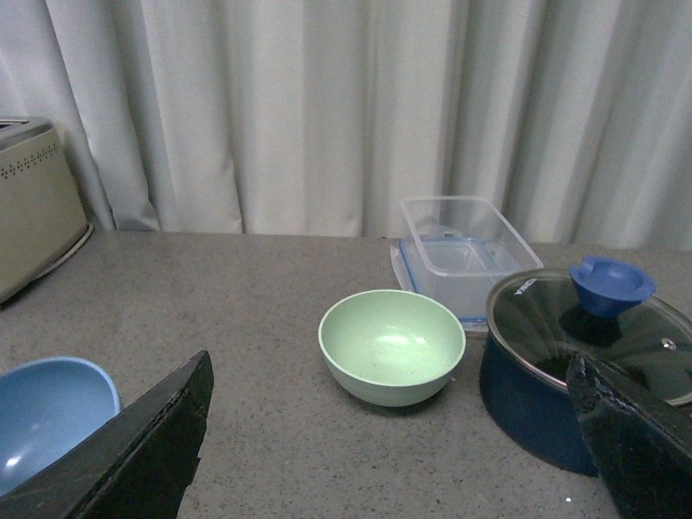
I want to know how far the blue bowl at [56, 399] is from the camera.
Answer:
Roughly 34.0 cm.
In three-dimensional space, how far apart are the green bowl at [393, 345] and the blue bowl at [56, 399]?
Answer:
Roughly 30.1 cm.
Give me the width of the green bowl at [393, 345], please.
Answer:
Roughly 12.9 cm.
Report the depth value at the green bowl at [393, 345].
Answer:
Roughly 45.0 cm.
